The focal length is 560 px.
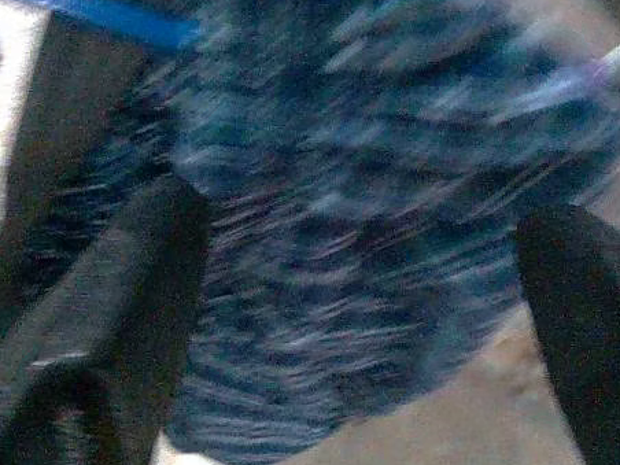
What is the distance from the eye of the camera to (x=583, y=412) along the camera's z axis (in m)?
0.076

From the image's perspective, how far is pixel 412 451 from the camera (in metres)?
0.835

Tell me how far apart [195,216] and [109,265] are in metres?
0.024

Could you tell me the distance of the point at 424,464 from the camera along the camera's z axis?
835 mm

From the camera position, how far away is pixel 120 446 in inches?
2.61

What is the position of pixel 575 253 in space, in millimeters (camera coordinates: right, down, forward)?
(39, 3, 82)

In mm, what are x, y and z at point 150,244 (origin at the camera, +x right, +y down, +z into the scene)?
(-20, 2, 72)

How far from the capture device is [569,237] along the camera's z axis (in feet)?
0.277

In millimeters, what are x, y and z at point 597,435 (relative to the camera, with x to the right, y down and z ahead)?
(37, 26, 73)

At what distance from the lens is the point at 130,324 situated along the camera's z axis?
0.064m

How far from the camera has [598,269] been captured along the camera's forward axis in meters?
0.075

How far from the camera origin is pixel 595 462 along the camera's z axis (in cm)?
7.3

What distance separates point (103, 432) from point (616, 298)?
0.063 metres

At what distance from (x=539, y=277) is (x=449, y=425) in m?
0.845

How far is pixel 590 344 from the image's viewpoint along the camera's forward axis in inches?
2.96
